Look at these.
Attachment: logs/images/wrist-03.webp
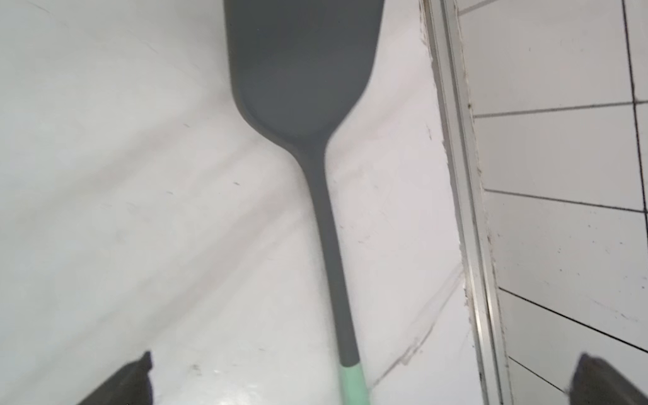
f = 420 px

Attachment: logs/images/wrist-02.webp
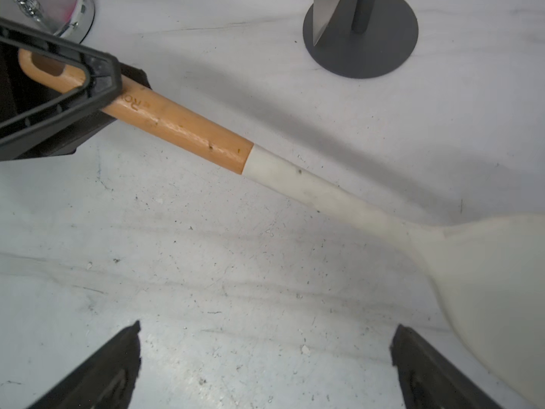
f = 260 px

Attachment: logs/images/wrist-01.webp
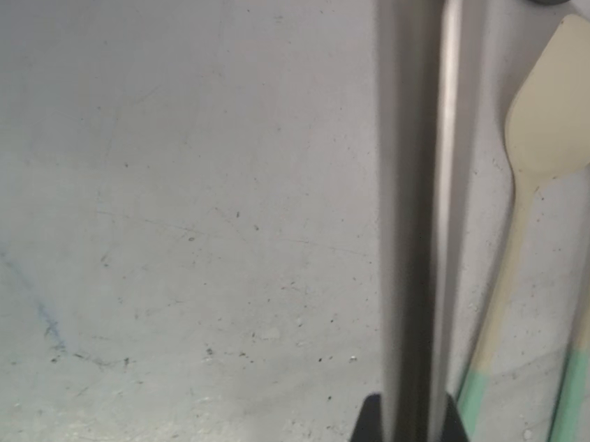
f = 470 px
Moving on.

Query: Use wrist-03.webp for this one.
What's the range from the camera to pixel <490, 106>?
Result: Around 29.2 centimetres.
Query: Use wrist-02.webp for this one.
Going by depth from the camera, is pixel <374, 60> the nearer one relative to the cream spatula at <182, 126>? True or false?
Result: false
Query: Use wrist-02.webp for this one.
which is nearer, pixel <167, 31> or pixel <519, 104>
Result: Pixel <519, 104> is closest.
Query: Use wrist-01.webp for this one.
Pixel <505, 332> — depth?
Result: Estimated at 30.1 centimetres.
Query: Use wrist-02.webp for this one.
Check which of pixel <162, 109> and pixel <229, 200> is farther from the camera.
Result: Pixel <229, 200> is more distant.
